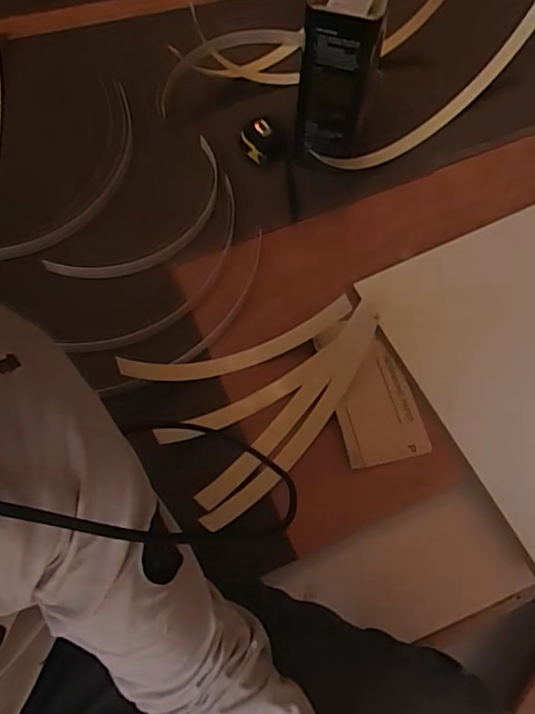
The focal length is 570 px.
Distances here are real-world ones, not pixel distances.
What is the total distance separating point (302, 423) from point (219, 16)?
2.332ft

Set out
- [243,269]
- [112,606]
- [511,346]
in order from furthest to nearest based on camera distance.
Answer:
[243,269] > [511,346] > [112,606]

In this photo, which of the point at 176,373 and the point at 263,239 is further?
the point at 263,239

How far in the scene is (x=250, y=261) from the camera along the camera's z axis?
0.786 meters

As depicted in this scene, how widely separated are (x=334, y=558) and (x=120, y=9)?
0.911 m

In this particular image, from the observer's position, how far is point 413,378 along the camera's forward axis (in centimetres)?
68.9

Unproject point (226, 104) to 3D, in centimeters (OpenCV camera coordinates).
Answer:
(-6.4, -39.3, 88.6)

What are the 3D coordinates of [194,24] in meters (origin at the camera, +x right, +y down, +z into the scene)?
(-0.119, -0.541, 0.927)

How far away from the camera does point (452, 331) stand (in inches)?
25.98

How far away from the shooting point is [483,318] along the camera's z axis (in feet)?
2.109

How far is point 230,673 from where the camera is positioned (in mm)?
372

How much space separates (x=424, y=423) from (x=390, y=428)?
41 mm

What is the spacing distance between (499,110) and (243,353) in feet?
1.875

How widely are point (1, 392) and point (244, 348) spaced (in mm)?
500

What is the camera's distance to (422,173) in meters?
0.855

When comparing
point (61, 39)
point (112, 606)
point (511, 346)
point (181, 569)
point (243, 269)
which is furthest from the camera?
point (61, 39)

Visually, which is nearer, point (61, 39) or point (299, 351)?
point (299, 351)

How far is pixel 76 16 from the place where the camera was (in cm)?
92.2

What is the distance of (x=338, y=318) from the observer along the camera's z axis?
2.278 feet

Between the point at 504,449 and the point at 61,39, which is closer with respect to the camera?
the point at 504,449

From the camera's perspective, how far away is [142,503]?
308mm

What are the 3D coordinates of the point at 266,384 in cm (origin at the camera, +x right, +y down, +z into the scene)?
(-0.2, 3.4, 69.4)

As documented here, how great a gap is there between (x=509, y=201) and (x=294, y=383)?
0.413 meters
